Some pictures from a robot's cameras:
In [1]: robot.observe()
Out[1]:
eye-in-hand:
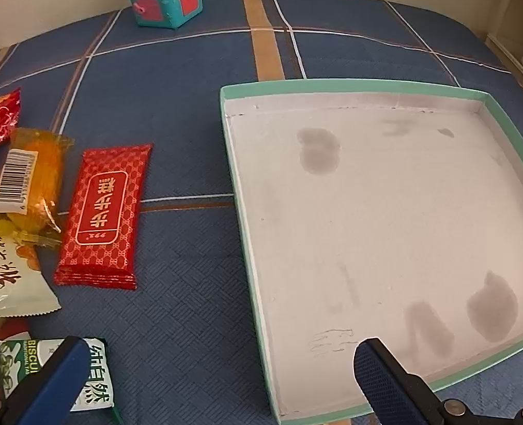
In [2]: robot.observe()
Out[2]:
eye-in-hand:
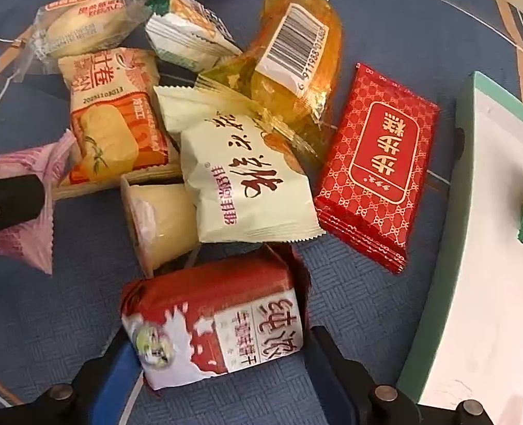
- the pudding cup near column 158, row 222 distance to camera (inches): 4.6
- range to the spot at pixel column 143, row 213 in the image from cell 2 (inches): 4.5
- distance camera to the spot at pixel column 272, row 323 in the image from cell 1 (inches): 6.8
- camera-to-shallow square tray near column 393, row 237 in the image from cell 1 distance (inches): 8.1
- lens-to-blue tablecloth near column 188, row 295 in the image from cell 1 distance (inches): 7.2
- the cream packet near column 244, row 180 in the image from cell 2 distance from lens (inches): 4.7
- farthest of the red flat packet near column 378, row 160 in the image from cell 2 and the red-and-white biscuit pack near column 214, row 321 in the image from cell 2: red flat packet
